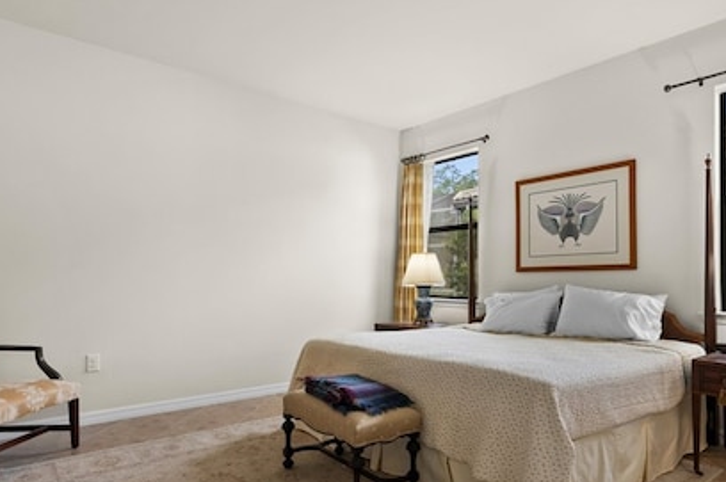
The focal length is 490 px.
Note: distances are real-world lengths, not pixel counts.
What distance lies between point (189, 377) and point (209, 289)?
738mm

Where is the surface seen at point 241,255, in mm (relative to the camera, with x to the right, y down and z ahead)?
(-1050, 143, 4321)

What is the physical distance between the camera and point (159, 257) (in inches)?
153

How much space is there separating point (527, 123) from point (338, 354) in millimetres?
2698

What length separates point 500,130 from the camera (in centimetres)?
452

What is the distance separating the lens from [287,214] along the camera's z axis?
4.63m

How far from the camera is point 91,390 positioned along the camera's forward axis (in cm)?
349

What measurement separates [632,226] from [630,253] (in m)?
0.19

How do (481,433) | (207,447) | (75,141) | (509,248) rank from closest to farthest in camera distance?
1. (481,433)
2. (207,447)
3. (75,141)
4. (509,248)

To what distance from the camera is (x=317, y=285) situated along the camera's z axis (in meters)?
4.79

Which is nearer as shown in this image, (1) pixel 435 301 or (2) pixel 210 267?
(2) pixel 210 267

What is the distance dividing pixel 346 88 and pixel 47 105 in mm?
2225

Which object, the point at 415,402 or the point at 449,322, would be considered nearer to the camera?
the point at 415,402

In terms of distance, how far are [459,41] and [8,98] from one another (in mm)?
3028

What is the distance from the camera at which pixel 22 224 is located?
133 inches

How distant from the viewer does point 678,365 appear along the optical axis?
2.53 metres

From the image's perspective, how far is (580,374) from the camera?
202 cm

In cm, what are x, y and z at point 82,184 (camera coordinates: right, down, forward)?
(-198, -38, 362)

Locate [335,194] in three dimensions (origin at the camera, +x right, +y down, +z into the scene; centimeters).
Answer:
(-26, -44, 500)

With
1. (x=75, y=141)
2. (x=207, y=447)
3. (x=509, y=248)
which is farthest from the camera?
(x=509, y=248)

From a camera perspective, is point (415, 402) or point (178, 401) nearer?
point (415, 402)

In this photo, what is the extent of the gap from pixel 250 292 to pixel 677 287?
3.34m

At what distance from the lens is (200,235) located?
4.11 meters
